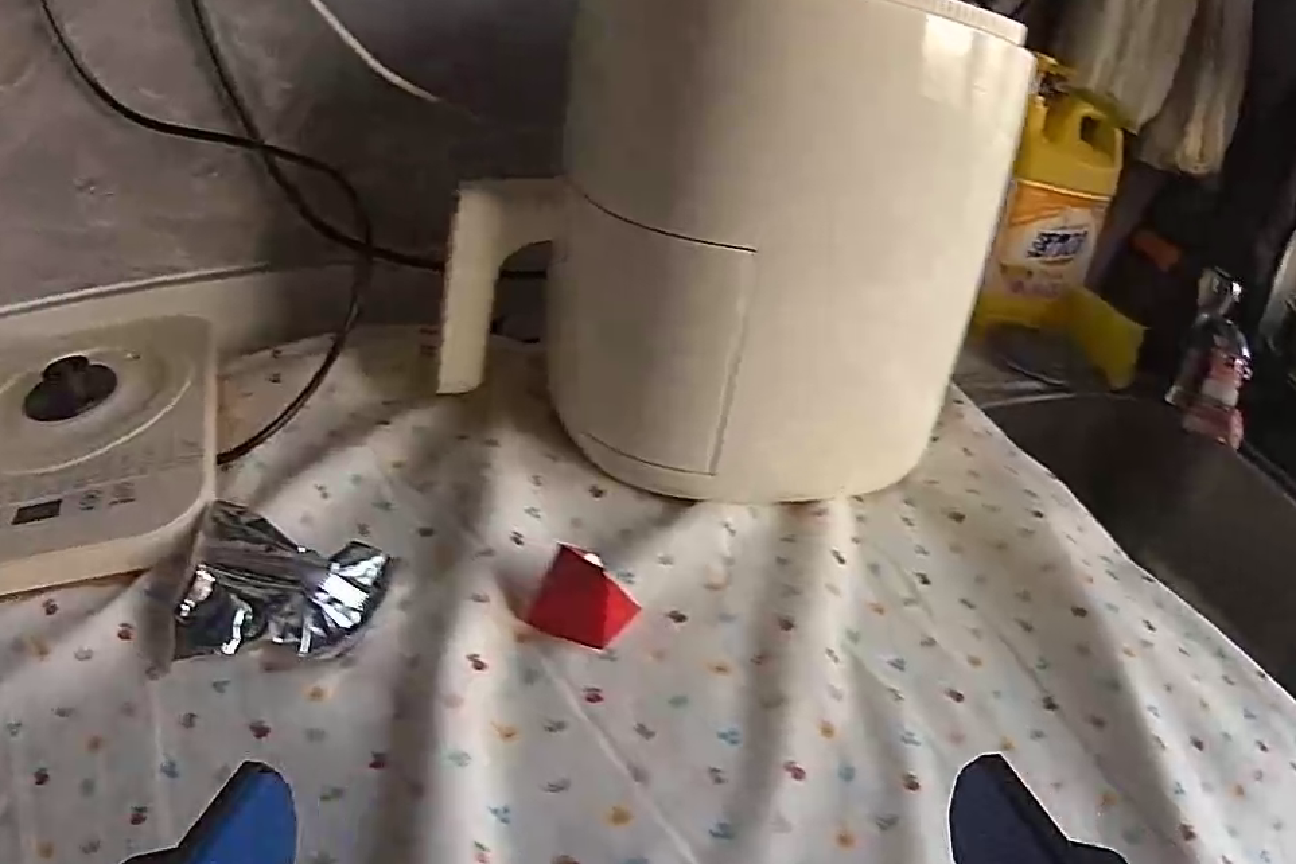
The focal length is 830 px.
If the crumpled silver foil wrapper seen at (285, 598) and the cream air fryer seen at (767, 241) traded places, would the cream air fryer seen at (767, 241) end up to the left or right of the crumpled silver foil wrapper seen at (285, 598)?
Left

If a pointer landed on the crumpled silver foil wrapper seen at (285, 598) when it was meant for the flat white hob seen at (59, 463), which direction would correct it, right or left?
Left

Suppose the wrist-camera picture is spun 180 degrees. Of the flat white hob seen at (59, 463) or the crumpled silver foil wrapper seen at (285, 598), which ends up closer to the image's bottom?
The flat white hob

Suppose the flat white hob seen at (59, 463) and the cream air fryer seen at (767, 241) swapped spots. In the image, which side of the flat white hob seen at (59, 463) would the cream air fryer seen at (767, 241) then be on: left or right?
Left

